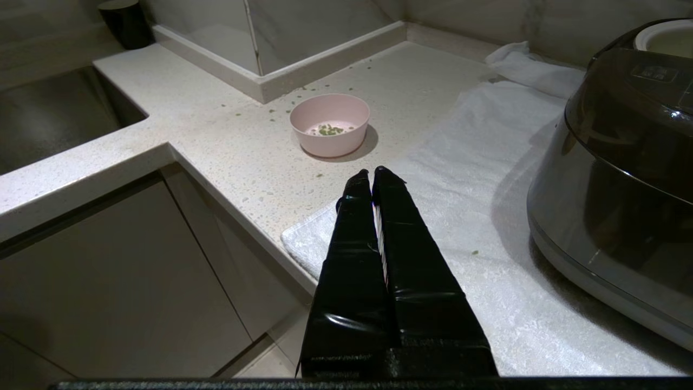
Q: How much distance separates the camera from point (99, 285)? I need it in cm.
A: approx. 63 centimetres
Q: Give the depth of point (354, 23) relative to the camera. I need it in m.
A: approx. 0.73 metres
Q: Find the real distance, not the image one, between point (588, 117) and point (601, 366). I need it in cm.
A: approx. 20 centimetres
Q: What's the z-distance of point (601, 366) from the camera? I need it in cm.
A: approx. 28 centimetres
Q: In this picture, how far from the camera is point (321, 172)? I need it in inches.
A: approx. 19 inches
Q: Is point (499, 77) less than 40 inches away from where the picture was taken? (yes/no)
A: yes
